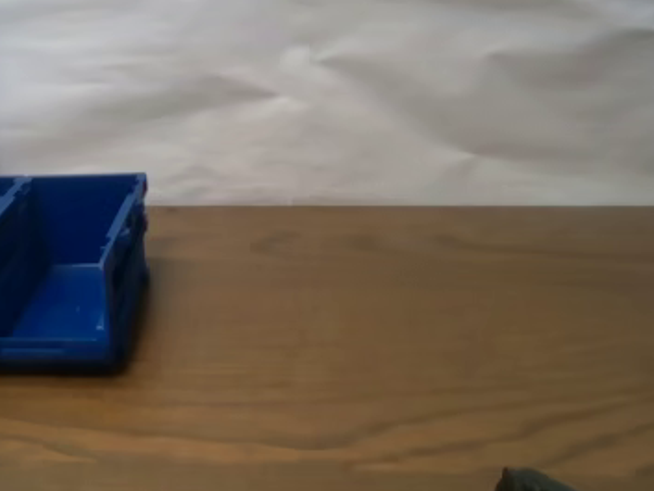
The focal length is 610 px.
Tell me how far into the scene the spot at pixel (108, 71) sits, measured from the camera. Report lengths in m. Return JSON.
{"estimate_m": 0.533}
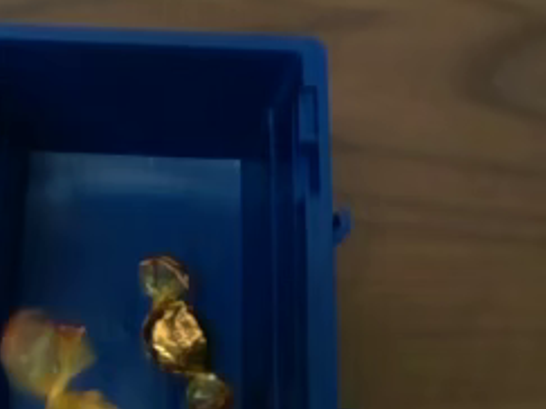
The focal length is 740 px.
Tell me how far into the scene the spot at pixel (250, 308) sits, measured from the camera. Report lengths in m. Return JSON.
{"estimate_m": 0.260}
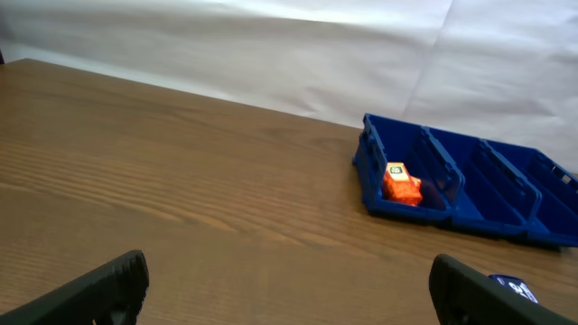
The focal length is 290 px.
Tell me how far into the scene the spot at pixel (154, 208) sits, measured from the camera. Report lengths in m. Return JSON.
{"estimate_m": 0.328}
